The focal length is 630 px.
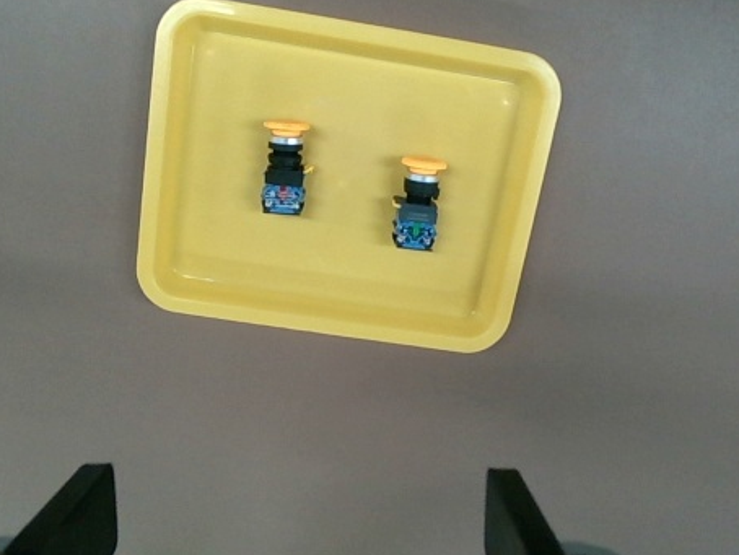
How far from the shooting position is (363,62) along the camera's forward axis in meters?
0.528

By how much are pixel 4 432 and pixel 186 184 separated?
0.310 m

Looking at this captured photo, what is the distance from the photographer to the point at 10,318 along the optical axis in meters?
0.575

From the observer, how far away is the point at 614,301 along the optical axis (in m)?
0.601

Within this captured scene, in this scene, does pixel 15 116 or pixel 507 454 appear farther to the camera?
pixel 507 454

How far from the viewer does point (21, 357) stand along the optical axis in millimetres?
586

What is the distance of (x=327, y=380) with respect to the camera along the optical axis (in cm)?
60.8

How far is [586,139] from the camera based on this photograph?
55.7cm

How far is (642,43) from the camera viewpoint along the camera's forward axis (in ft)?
1.759

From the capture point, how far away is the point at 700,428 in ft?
2.112

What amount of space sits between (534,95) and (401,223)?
155 mm

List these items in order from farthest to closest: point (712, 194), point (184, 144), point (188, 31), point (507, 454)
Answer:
point (507, 454), point (712, 194), point (184, 144), point (188, 31)

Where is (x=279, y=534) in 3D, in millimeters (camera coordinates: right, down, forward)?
(-93, 264, 653)

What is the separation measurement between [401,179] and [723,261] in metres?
0.313

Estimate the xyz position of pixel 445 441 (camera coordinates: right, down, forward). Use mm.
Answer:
(75, 163, 633)

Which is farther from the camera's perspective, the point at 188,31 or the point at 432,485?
the point at 432,485

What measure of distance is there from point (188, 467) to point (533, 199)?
0.419 metres

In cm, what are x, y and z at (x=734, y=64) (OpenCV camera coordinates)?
(31.7, -18.5, 54.5)

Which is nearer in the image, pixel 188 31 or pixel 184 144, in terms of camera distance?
pixel 188 31

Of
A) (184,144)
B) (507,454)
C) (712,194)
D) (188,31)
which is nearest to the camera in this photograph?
(188,31)

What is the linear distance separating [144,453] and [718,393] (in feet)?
1.874

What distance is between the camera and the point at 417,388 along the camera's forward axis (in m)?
0.615

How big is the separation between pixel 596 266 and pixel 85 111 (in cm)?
47.7
